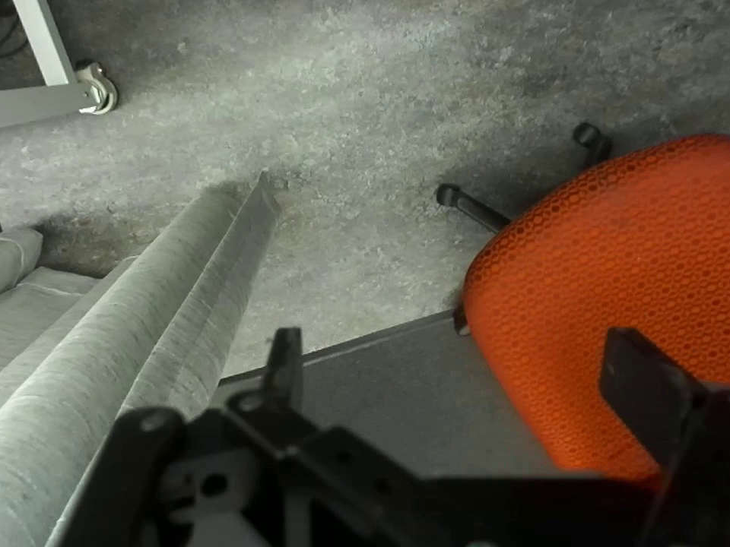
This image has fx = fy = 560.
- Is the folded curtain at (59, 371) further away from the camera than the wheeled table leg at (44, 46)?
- No
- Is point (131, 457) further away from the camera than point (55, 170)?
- No
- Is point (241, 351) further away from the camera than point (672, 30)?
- Yes
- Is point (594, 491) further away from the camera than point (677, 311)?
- No
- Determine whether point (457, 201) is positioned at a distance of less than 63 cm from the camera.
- No
